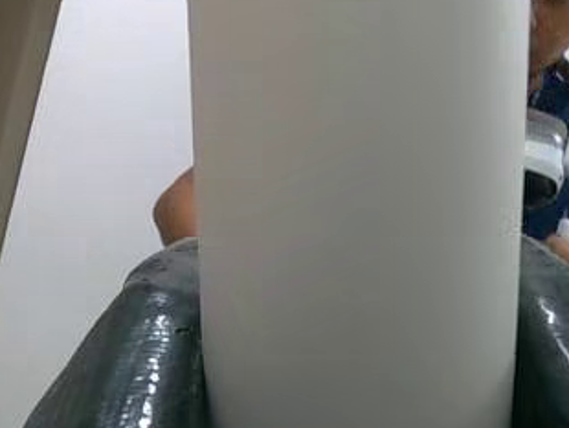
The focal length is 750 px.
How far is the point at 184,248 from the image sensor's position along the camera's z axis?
0.08 m

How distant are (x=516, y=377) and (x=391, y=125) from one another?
2.6 cm

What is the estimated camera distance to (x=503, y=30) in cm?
6.2

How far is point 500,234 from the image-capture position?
62 mm

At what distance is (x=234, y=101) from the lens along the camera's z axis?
0.06m

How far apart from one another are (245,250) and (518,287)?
0.03m

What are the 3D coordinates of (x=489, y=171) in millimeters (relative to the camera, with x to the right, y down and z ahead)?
(17, -3, 62)

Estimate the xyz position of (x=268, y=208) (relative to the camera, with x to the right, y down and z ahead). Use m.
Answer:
(-0.001, 0.000, 0.061)

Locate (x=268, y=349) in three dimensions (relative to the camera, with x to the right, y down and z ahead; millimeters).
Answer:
(-1, 11, 62)

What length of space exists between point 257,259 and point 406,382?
1.6cm

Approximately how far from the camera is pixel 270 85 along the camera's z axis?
6.0cm

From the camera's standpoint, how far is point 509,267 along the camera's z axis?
63mm

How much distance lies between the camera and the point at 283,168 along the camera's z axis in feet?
0.20

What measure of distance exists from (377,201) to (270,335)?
0.01 m

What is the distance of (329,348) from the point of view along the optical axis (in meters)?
0.06

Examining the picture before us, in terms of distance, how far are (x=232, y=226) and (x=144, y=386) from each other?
0.60 inches

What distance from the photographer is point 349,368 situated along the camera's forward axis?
61mm

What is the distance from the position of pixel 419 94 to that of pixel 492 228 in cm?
1.3
